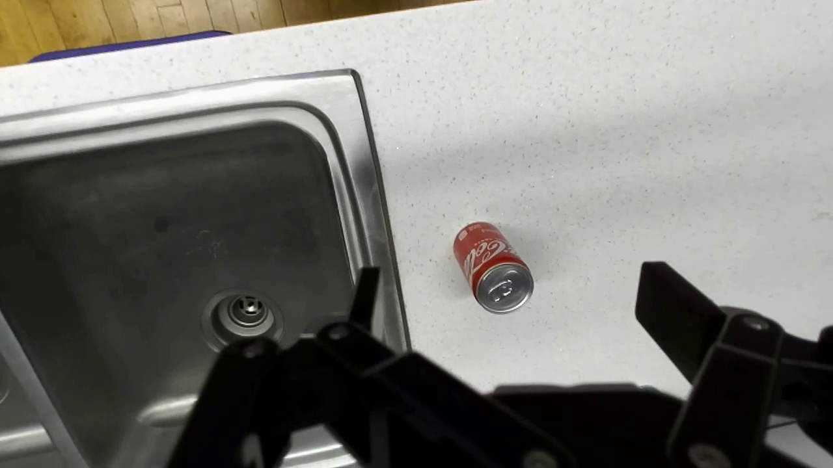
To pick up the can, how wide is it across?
5 cm
